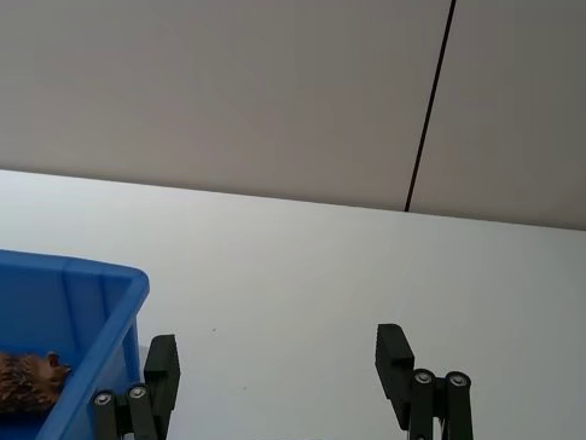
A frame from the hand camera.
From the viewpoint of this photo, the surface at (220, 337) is 13.4 in away.
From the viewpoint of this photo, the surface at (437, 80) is 18.4 in away.
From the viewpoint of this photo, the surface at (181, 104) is 19.4 in away.
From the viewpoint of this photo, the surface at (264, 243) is 17.7 in away.
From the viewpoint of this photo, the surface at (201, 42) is 18.1 in away.
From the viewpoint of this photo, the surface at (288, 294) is 15.3 in away.
